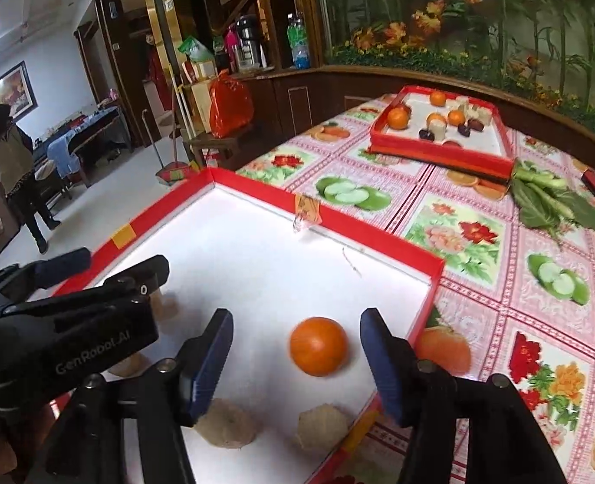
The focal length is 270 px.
What's the z-distance of the point at (310, 168) from the camera? Reply in plain English. -> About 32.3 cm.
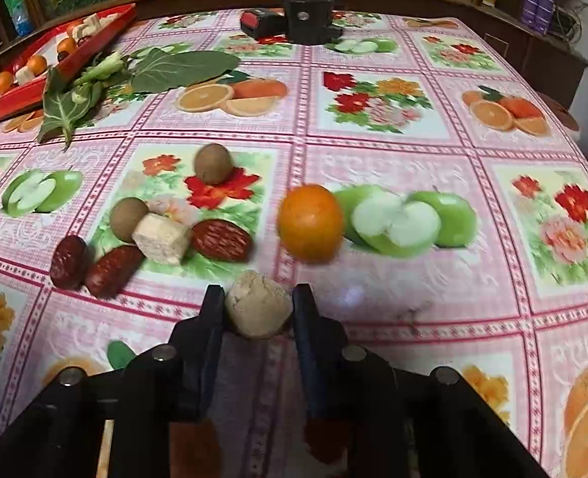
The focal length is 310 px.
What's the z-distance of the point at (21, 322) from the camera? Reply in plain English. -> About 11.2 cm.
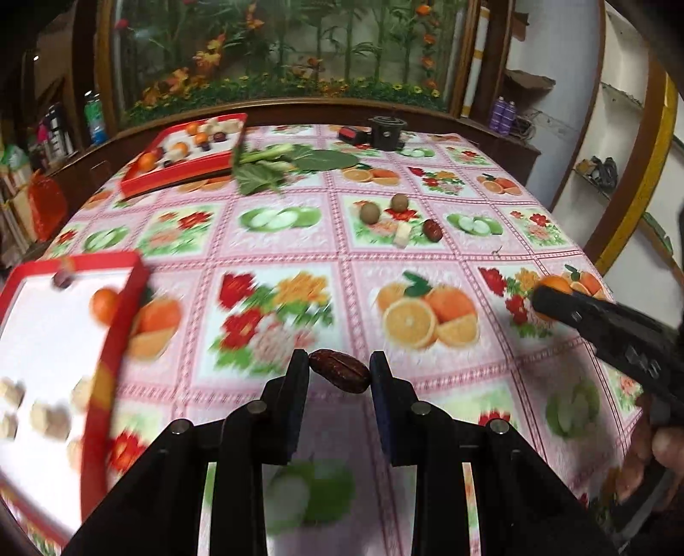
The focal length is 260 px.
What's the z-distance of the point at (276, 231) from the camera? Reply in plain English. -> About 25.1 cm.
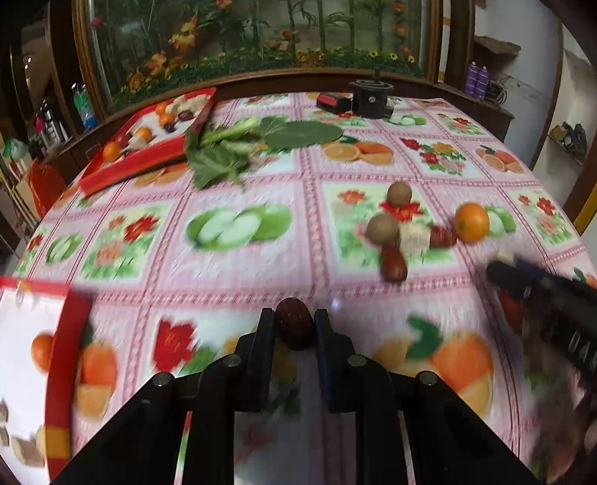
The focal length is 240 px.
What's the z-distance of the point at (306, 315) from the camera? Reply in plain English. -> About 11.2 cm.
